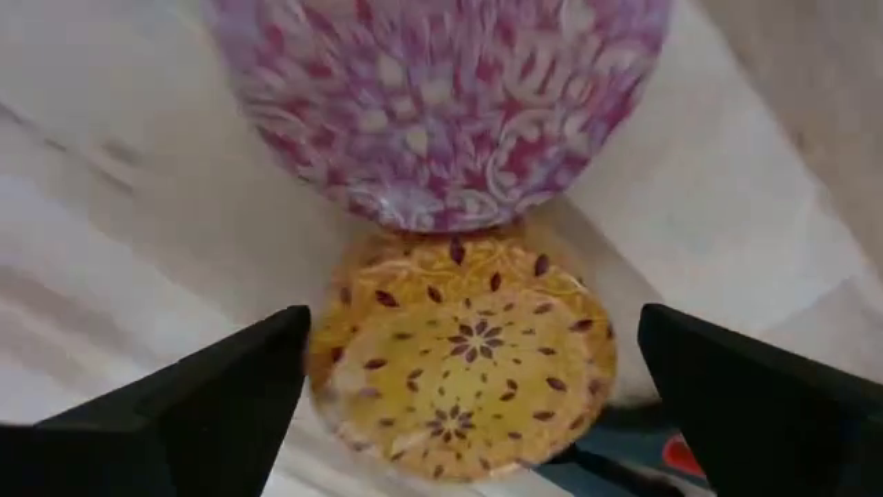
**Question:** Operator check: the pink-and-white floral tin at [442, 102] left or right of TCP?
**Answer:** left

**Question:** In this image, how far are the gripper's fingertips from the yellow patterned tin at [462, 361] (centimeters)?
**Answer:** 2.5

